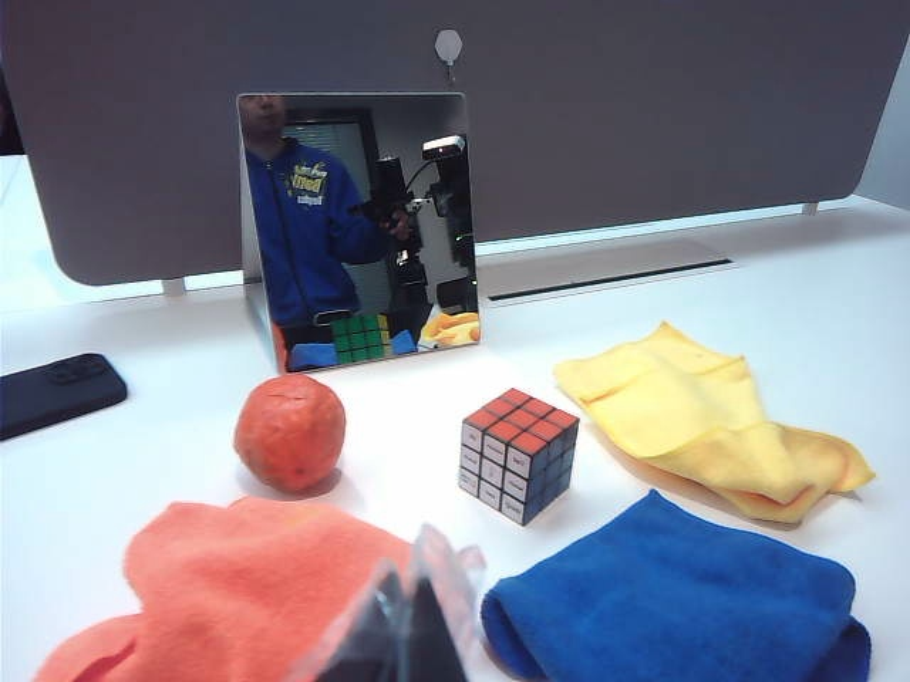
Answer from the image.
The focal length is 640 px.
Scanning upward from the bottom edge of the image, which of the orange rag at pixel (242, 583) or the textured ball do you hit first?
the orange rag
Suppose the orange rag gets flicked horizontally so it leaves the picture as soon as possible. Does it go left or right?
left
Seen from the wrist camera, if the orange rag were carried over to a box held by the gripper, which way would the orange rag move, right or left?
right
